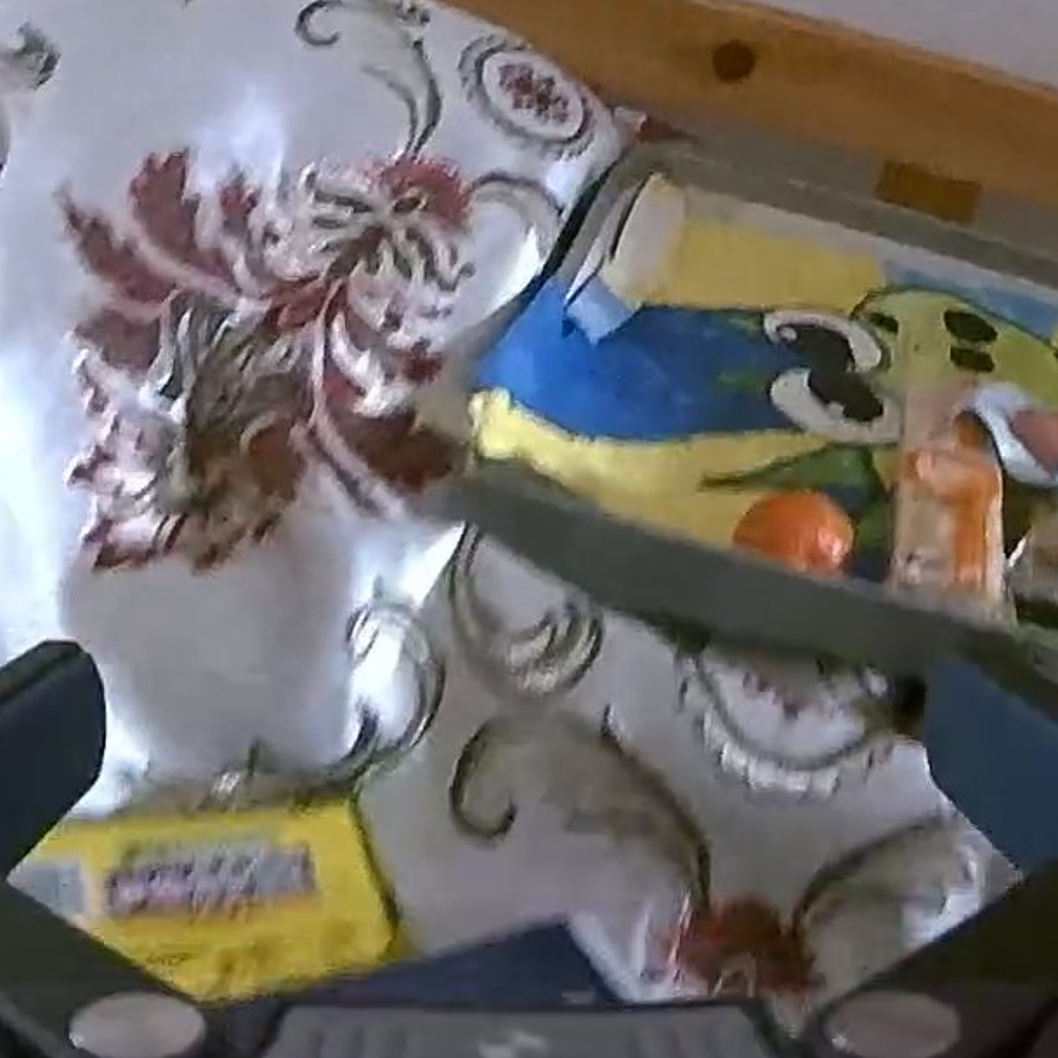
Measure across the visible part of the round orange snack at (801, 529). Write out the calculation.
Real size ~ 3.4 cm
Edge pixels: (747, 508), (853, 549)
Apparent size = sqrt((853 - 747)**2 + (549 - 508)**2) = 114 px
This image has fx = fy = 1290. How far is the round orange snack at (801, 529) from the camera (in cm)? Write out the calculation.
Distance from the camera = focal length * real size / apparent size = 1290 * 3.4 / 114 = 38.5 cm
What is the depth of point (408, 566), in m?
0.332
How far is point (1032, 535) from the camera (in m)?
0.381
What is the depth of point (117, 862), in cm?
27.5
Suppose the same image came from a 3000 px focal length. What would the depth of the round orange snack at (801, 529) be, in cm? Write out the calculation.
Distance from the camera = focal length * real size / apparent size = 3000 * 3.4 / 114 = 89.5 cm
